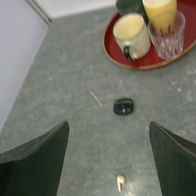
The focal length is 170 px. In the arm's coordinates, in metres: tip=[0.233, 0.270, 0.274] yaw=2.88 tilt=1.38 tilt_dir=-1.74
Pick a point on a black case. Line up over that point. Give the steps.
Black case: at (123, 106)
Going straight down, the gripper lands at: (160, 164)
Error right in the image ≈ -0.067 m
Error up in the image ≈ 0.139 m
Image right, in the arm's axes = (cos(yaw), sin(yaw)) = (cos(2.88), sin(2.88)) = (-0.966, 0.259)
Image up, in the arm's axes = (-sin(yaw), cos(yaw)) = (-0.259, -0.966)
Move = error right × image right + error up × image up = -0.067 × (-0.966, 0.259) + 0.139 × (-0.259, -0.966) = (0.029, -0.152) m
Target = tip + move = (0.233, 0.270) + (0.029, -0.152) = (0.262, 0.118) m
Distance to move = √(0.029² + (-0.152)²) = 0.155 m
Already lined up (within 0.02 m)? 0.155 ≥ 0.02, so no
